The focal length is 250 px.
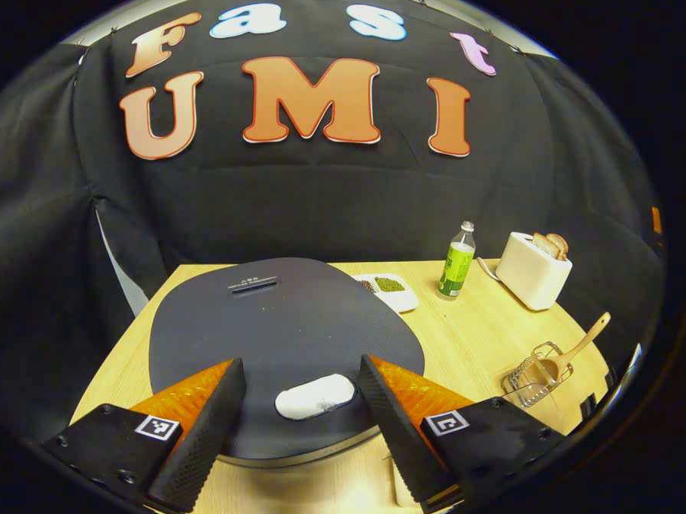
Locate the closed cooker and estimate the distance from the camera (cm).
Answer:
[279,342], 17.2 cm

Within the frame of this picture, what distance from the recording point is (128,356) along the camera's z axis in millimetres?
299

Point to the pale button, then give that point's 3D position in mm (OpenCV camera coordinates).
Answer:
[315,396], at (-13, 99, 129)

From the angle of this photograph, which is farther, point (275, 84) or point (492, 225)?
point (492, 225)

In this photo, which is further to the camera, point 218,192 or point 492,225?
point 492,225

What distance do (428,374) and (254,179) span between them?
658 millimetres

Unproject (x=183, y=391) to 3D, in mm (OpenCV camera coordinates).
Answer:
(-75, 77, 84)

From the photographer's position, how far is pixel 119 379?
24.1cm

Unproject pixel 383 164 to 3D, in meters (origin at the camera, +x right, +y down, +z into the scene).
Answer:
(0.125, -0.295, 0.640)

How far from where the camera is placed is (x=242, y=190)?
2.027 feet

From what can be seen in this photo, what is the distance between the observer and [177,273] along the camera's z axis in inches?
24.84

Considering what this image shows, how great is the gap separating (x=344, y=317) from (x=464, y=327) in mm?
404

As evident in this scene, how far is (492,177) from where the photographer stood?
2.337ft

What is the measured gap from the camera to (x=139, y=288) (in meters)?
0.768

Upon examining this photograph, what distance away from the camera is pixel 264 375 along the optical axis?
0.141 metres

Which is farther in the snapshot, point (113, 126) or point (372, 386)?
point (113, 126)

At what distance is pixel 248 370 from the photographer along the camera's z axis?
142mm

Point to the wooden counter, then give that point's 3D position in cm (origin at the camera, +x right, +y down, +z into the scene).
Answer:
(477, 342), at (29.4, 19.6, 43.1)

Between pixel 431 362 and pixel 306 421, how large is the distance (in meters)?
0.342

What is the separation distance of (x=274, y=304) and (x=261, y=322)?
28 millimetres
